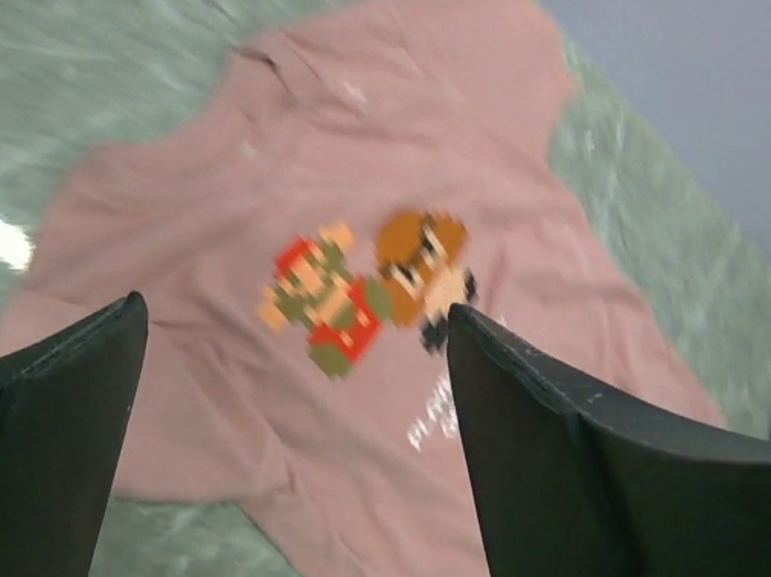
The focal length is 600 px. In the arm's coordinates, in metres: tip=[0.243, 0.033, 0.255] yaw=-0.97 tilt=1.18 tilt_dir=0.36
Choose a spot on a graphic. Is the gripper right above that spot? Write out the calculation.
Graphic: pixel (421, 245)
Where the gripper would land: (106, 351)
Error right in the image: about 0.237 m
Error up in the image: about 0.092 m
Image right, in the arm's axes = (cos(yaw), sin(yaw)) = (cos(-0.97), sin(-0.97)) = (0.565, -0.825)
Image up, in the arm's axes = (-sin(yaw), cos(yaw)) = (0.825, 0.565)
Move = error right * image right + error up * image up = 0.237 * (0.565, -0.825) + 0.092 * (0.825, 0.565) = (0.210, -0.144) m
New position = tip + move = (0.243, 0.033) + (0.210, -0.144) = (0.453, -0.111) m
Distance to move = sqrt(0.210^2 + (-0.144)^2) = 0.255 m
Lined up (within 0.02 m)? 0.255 >= 0.02, so no
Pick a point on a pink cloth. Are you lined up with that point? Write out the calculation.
Pink cloth: pixel (360, 184)
Where the gripper would land: (106, 351)
Error right in the image: about 0.178 m
Error up in the image: about 0.134 m
Image right, in the arm's axes = (cos(yaw), sin(yaw)) = (cos(-0.97), sin(-0.97)) = (0.565, -0.825)
Image up, in the arm's axes = (-sin(yaw), cos(yaw)) = (0.825, 0.565)
Move = error right * image right + error up * image up = 0.178 * (0.565, -0.825) + 0.134 * (0.825, 0.565) = (0.211, -0.071) m
New position = tip + move = (0.243, 0.033) + (0.211, -0.071) = (0.454, -0.038) m
Distance to move = sqrt(0.211^2 + (-0.071)^2) = 0.223 m
Lined up (within 0.02 m)? 0.223 >= 0.02, so no
